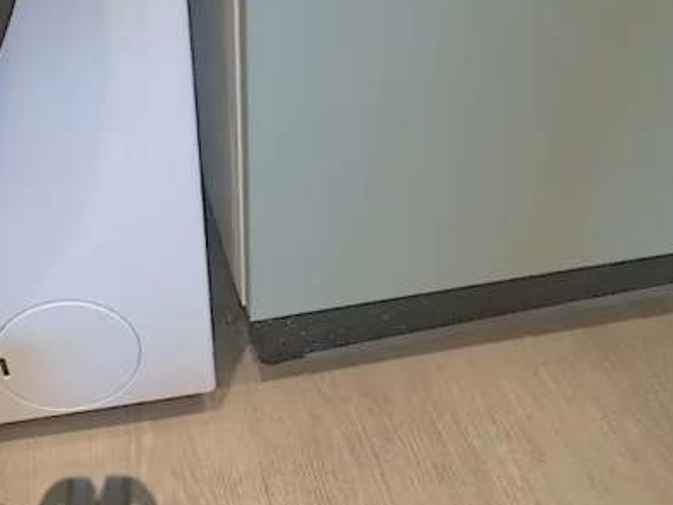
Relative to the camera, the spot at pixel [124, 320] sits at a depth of 23.7 inches.
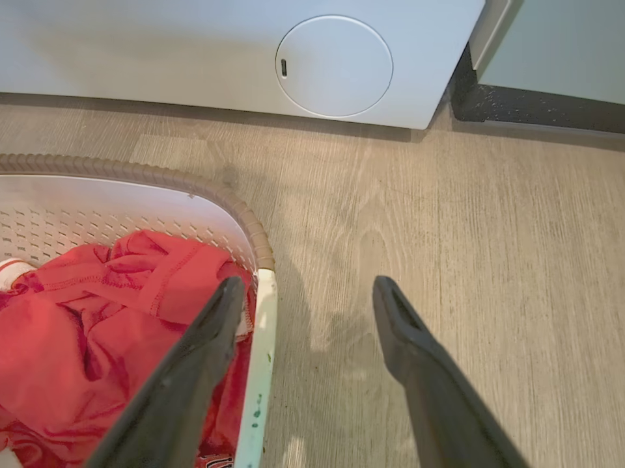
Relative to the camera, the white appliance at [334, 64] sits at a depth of 11.6 inches.
